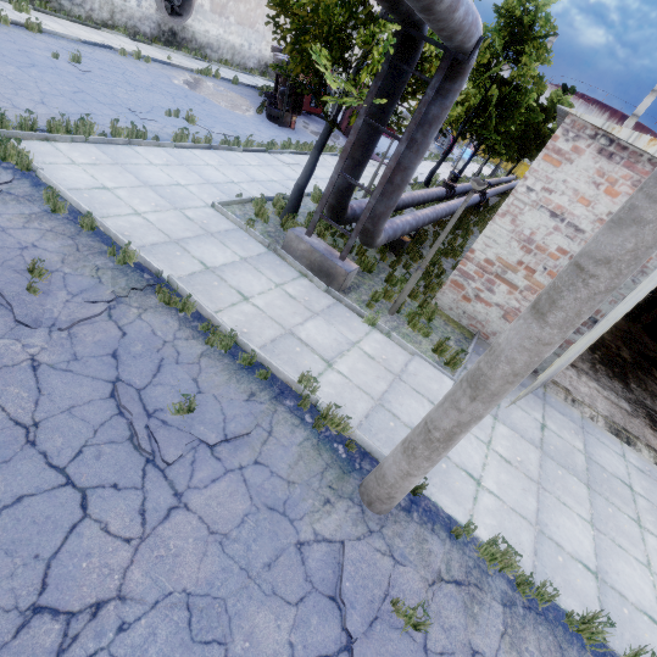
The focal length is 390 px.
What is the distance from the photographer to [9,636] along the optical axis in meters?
2.75

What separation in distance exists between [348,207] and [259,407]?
579 cm

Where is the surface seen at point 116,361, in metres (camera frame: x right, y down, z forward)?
(-2.73, 0.43, 4.94)

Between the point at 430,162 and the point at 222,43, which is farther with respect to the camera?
the point at 430,162

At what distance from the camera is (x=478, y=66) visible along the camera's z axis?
1884cm

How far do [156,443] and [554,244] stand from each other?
9.01 meters

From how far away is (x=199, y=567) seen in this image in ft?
11.9

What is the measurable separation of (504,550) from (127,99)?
51.7 feet

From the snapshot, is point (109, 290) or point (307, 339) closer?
point (109, 290)

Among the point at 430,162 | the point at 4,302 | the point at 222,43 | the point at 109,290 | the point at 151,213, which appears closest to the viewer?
the point at 4,302

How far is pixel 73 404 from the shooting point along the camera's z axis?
14.0 ft

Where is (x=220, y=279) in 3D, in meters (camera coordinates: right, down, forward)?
(-2.05, -0.91, 7.30)

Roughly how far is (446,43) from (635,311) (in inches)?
752

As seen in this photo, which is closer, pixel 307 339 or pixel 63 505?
pixel 63 505

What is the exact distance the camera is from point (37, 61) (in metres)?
11.9

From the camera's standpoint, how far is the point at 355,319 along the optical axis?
8.34m

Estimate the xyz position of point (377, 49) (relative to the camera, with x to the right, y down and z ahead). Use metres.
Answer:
(0.86, -5.00, 7.09)

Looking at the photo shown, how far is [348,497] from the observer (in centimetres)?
491

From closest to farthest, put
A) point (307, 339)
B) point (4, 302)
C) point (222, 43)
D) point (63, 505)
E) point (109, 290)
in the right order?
point (63, 505) → point (4, 302) → point (109, 290) → point (307, 339) → point (222, 43)

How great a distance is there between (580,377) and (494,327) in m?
3.24

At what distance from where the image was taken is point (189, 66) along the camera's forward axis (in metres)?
21.3

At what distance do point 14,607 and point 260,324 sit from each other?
4645 mm

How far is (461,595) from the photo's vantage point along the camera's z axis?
4473mm
